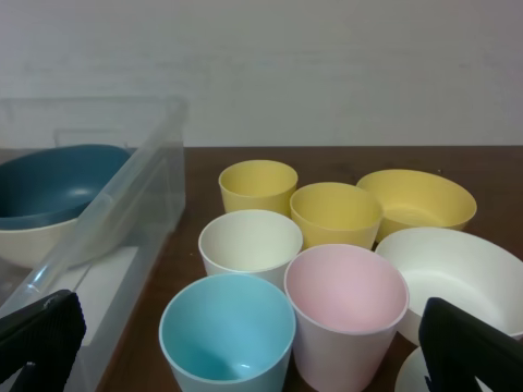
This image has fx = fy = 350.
If you average the pixel positions of the pink cup located at x=348, y=294 and the light blue cup located at x=229, y=316, is the result to the right or left of the light blue cup located at x=229, y=316? Return JSON.
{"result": "right"}
In this photo, which way should my eyes move to go from the light blue cup located at x=229, y=316 to the pink cup located at x=348, y=294, left or right? Return JSON.
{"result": "right"}
Suppose the white bowl located at x=457, y=268 moved straight down the image without any sideways drift. Would it end up in the left half of the frame? Return JSON.
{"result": "no"}
